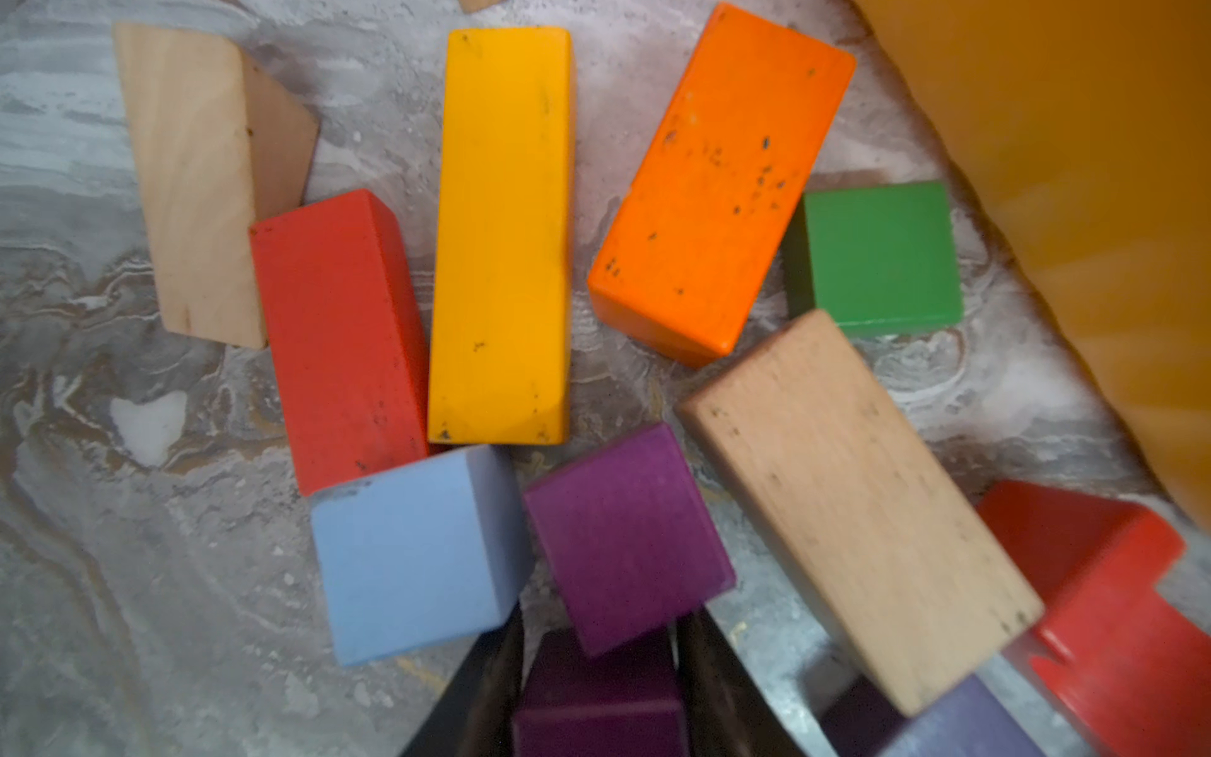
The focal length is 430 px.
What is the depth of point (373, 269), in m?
0.095
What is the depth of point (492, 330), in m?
0.093
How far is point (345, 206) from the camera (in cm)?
9.7
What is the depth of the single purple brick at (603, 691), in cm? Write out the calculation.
True span ≈ 2.8 cm
Edge pixels: (522, 691), (682, 691)
Apparent span = 682 - 522 = 160 px
Depth = focal length × true span / apparent span = 430 × 2.8 / 160 = 7.5 cm
